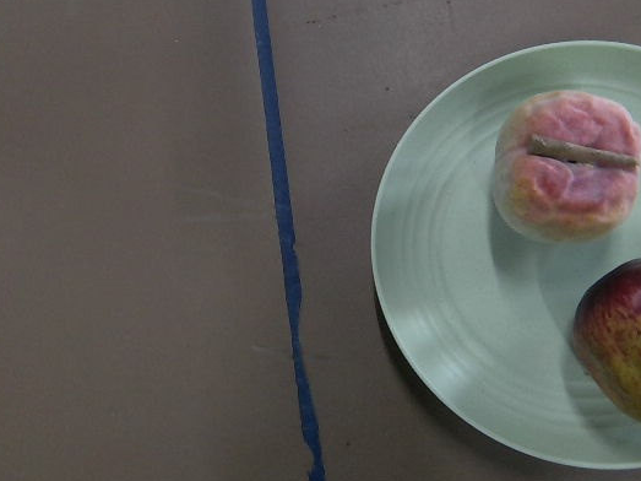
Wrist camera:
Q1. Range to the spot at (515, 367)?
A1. 0.310 m

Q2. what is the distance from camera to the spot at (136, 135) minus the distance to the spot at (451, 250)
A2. 0.063 m

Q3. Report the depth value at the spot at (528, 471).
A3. 0.309 m

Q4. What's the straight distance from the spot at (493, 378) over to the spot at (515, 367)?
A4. 0.015 m

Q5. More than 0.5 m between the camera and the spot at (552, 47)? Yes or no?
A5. No

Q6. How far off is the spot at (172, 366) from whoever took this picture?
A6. 0.358 m

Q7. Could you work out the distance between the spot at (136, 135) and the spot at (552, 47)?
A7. 0.270 m

